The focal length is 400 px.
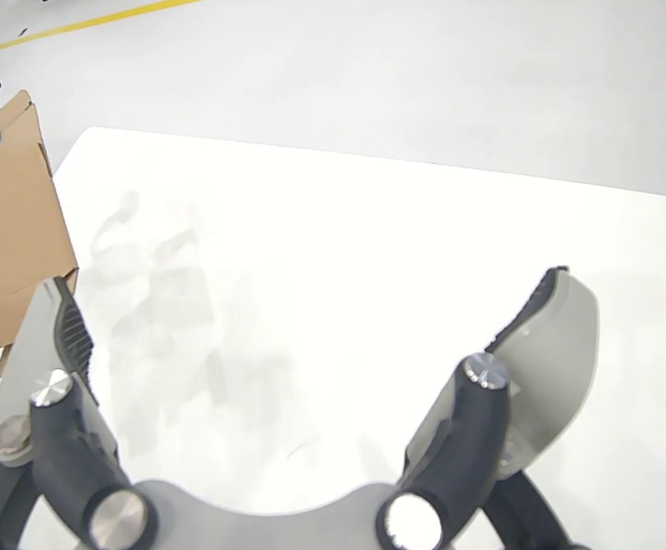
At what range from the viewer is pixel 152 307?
458 millimetres

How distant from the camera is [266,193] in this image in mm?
465

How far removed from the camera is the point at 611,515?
25.7 cm

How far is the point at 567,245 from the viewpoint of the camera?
1.077ft

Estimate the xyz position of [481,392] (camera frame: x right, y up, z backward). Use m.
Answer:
(0.027, -0.022, -0.077)

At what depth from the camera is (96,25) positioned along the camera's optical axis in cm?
243.6

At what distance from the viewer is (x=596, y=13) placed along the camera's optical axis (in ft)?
3.76

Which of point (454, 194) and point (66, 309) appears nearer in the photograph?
point (66, 309)

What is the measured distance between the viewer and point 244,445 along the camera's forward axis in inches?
14.10

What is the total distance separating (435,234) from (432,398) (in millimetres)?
145

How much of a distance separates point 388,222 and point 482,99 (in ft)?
3.21

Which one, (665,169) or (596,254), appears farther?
(665,169)

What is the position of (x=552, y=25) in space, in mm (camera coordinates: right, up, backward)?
(677, 765, -1183)

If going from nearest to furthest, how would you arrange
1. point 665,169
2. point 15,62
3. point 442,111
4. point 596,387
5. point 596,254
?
point 596,387, point 596,254, point 665,169, point 442,111, point 15,62

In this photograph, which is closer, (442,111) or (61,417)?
(61,417)

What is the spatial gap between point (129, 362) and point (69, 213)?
1.106 ft

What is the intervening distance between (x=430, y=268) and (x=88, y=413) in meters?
0.32

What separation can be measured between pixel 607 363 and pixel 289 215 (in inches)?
12.45

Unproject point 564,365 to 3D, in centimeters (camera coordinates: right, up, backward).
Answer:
(4.4, -1.7, -8.0)

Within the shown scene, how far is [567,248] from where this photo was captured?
32.8cm

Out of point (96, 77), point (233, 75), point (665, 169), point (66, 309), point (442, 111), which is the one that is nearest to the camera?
point (66, 309)

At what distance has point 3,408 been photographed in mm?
74

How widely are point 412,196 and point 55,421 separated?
1.208 ft
